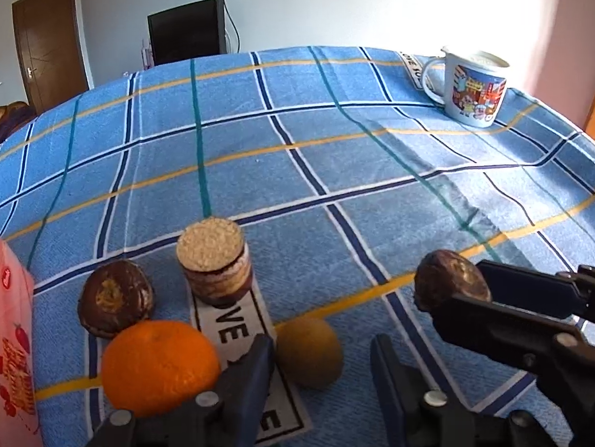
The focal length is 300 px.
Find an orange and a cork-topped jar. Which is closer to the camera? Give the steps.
Orange: at (155, 363), depth ≈ 8.1 cm
Cork-topped jar: at (212, 251), depth ≈ 12.5 cm
Compare the depths: 8.1 < 12.5
Closer to the camera: orange
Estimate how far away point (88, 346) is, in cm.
11.5
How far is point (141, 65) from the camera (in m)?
1.788
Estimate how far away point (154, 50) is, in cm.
132.5
